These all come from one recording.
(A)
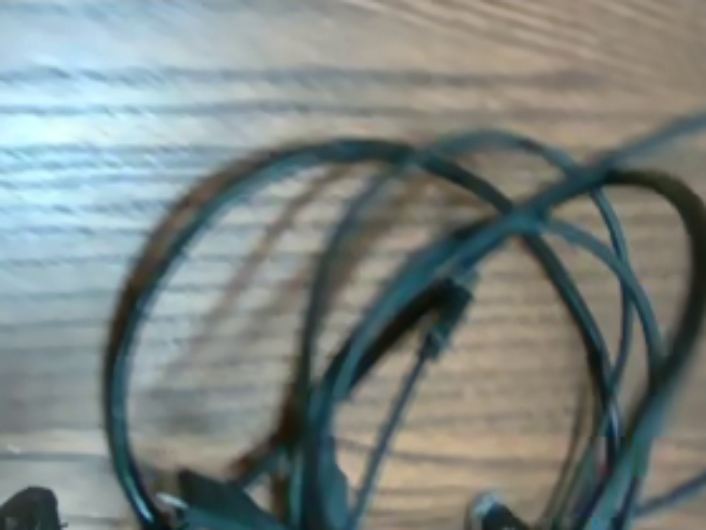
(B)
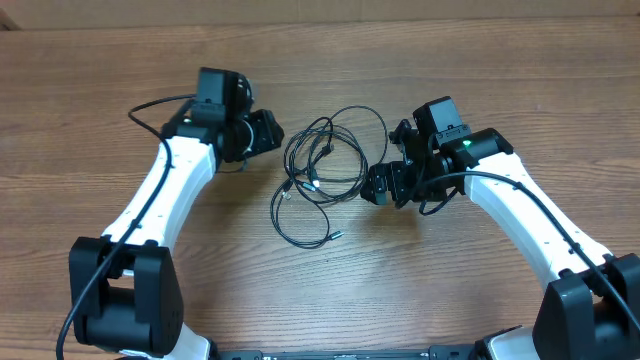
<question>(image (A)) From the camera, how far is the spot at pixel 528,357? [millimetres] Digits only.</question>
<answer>272</answer>
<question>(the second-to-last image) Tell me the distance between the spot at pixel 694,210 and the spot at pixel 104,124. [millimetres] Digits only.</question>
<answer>217</answer>
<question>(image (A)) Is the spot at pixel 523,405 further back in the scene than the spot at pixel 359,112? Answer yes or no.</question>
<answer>yes</answer>
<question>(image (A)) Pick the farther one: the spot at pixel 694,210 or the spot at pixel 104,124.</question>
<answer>spot at pixel 694,210</answer>
